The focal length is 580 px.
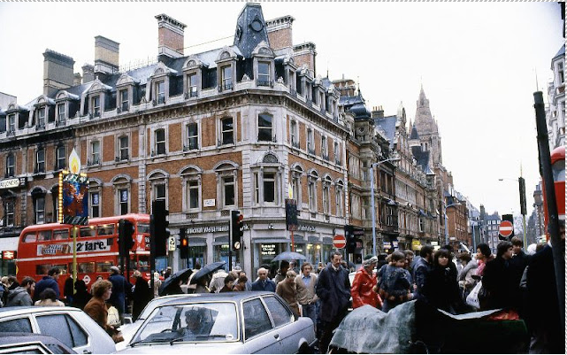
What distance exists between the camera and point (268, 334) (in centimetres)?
787

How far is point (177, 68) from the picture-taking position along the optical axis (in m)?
40.5

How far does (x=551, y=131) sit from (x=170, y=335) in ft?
207

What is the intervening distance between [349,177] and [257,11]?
51.3 feet

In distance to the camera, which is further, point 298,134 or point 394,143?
point 394,143

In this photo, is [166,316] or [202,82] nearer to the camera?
[166,316]

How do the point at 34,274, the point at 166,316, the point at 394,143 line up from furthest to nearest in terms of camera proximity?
the point at 394,143
the point at 34,274
the point at 166,316

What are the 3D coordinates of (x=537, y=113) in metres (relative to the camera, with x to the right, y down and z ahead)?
(2.16, -0.54, 4.95)

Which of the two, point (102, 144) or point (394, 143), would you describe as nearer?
point (102, 144)

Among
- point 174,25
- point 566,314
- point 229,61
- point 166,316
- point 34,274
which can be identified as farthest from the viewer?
point 174,25

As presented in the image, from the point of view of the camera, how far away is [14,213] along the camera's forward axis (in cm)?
4359

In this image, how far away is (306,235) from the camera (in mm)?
38062

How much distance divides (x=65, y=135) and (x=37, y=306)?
37.4m

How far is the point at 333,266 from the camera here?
37.4 feet

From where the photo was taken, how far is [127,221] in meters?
16.4

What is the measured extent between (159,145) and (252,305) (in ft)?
104

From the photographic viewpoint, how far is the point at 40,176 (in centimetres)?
4281

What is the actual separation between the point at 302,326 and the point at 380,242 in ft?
151

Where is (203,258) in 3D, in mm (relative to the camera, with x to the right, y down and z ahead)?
(-5024, 5024, 36219)

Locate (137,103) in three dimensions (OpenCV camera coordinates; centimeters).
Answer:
(-999, -509, 3972)

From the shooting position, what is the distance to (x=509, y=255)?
9.17 metres

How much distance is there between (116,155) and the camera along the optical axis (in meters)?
39.7

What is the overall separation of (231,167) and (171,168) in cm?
473
